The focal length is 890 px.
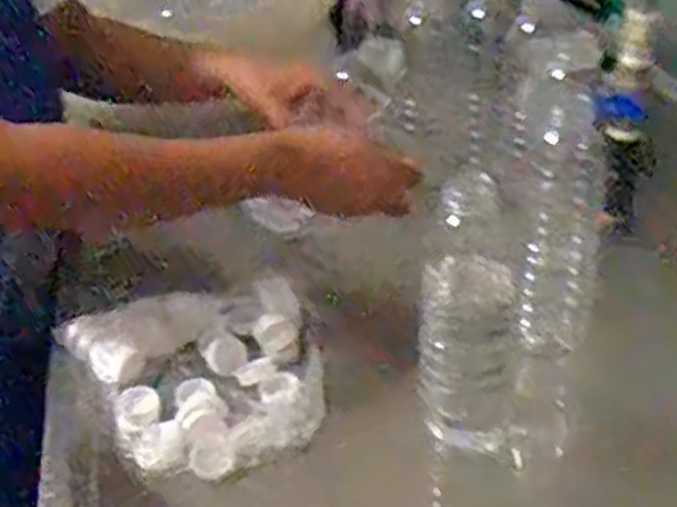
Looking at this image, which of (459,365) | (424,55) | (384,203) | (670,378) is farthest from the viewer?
(424,55)

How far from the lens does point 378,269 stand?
78.7cm

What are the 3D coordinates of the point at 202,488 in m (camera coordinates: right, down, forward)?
(-0.095, 0.165, 0.617)

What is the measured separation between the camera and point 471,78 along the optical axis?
90.8 cm

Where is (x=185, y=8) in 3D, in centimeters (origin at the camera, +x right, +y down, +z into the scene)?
(-22.5, -36.0, 129.0)

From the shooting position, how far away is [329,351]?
2.328 feet

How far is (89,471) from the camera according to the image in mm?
618

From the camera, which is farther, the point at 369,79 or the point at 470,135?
the point at 470,135

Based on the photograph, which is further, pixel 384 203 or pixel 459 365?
pixel 384 203

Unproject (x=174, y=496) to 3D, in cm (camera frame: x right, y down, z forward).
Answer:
(-11.4, 16.9, 60.9)

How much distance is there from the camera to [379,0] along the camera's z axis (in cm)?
95.0

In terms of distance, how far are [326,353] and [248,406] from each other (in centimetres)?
7.6

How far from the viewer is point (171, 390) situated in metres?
0.679

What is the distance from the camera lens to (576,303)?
0.726 meters

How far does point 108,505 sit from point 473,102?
54.0 centimetres

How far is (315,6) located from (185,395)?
78.2 cm

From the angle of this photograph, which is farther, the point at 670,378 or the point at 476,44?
the point at 476,44

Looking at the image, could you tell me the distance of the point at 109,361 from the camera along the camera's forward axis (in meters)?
0.709

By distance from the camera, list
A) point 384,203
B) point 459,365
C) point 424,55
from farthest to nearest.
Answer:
point 424,55 > point 384,203 > point 459,365

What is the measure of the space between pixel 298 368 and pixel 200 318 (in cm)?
11.2

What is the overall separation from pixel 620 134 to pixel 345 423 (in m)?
0.367

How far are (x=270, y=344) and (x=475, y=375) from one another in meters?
0.200

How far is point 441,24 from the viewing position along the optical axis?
2.877 ft
